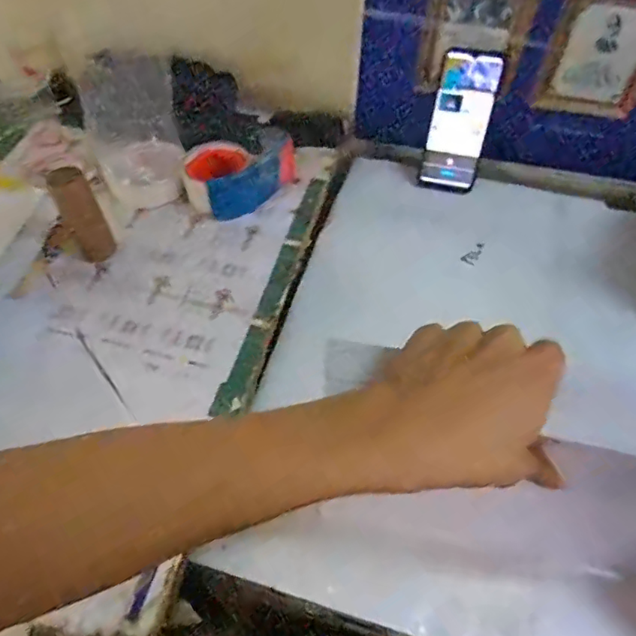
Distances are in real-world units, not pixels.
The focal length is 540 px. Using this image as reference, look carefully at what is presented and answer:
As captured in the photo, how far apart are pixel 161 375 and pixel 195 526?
332 millimetres

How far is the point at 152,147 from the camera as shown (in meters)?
0.66

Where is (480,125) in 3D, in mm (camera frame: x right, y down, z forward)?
(210, -248, 728)

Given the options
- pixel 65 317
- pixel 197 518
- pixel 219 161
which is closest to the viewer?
pixel 197 518

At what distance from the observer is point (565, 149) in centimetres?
76.0

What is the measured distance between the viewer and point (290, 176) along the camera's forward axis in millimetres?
701

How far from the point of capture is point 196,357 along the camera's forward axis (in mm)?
551

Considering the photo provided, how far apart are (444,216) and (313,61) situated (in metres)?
0.27

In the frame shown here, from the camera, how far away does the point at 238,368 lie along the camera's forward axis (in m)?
0.54

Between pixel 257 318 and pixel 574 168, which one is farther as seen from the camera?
pixel 574 168

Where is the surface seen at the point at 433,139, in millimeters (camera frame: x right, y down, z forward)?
(155, -240, 756)

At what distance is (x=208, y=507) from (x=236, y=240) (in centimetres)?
45.9

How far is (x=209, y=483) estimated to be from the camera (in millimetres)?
235

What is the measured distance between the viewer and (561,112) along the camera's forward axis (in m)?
0.73

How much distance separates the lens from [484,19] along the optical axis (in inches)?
26.40

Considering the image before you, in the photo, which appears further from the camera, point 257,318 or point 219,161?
point 219,161

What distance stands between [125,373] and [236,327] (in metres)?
0.12

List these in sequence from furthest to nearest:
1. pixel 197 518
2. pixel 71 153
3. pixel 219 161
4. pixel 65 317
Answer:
pixel 71 153, pixel 219 161, pixel 65 317, pixel 197 518

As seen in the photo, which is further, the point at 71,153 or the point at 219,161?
the point at 71,153

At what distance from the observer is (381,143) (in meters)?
0.79

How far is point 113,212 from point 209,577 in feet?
1.51

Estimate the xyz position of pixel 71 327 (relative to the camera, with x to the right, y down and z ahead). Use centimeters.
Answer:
(-26.2, 1.0, 56.4)

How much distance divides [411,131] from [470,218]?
0.14m
